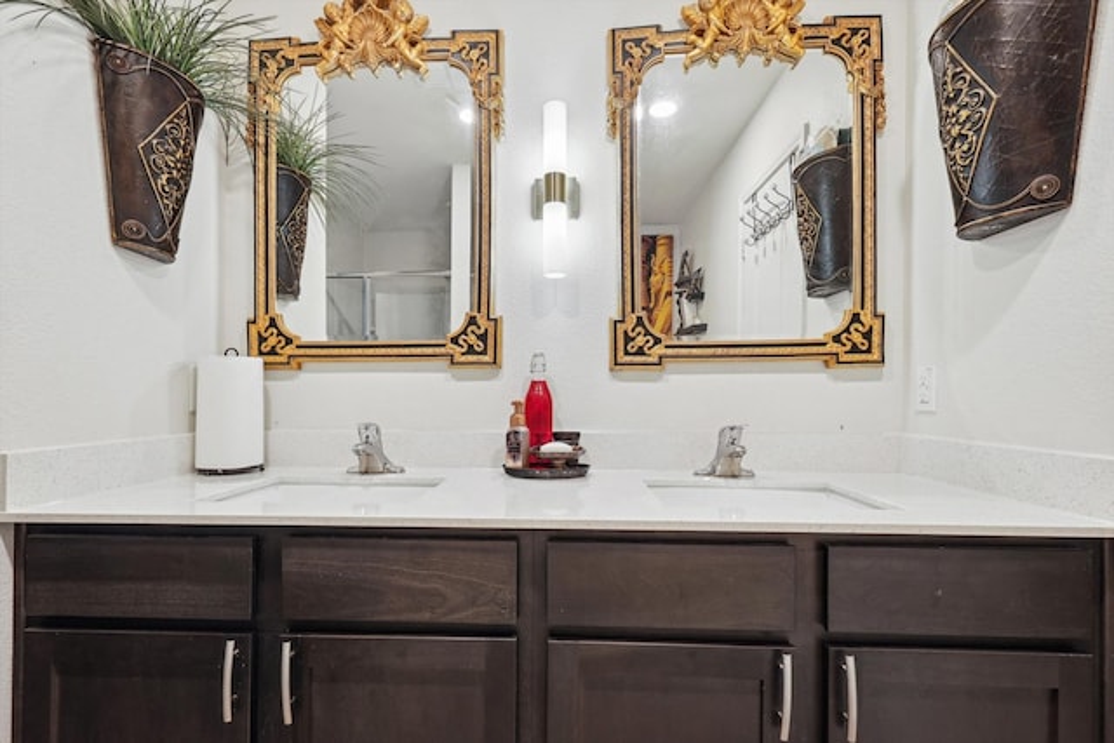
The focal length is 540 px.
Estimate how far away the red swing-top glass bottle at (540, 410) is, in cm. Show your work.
Edges: (537, 352), (537, 458)
Actual size ≈ 29.1 cm
Size in the image = 458 − 352 = 106 px
Distance = focal length × actual size / size in the image = 540 × 29.1 / 106 = 148.2 cm
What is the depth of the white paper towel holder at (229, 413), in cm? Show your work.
Edges: (229, 353), (229, 474)
Actual size ≈ 31.7 cm
Size in the image = 474 − 353 = 121 px
Distance = focal length × actual size / size in the image = 540 × 31.7 / 121 = 141.5 cm
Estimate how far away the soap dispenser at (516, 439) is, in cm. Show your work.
Edges: (519, 399), (515, 469)
Actual size ≈ 18.6 cm
Size in the image = √((519 − 515)² + (469 − 399)²) = 70 px
Distance = focal length × actual size / size in the image = 540 × 18.6 / 70 = 143.5 cm
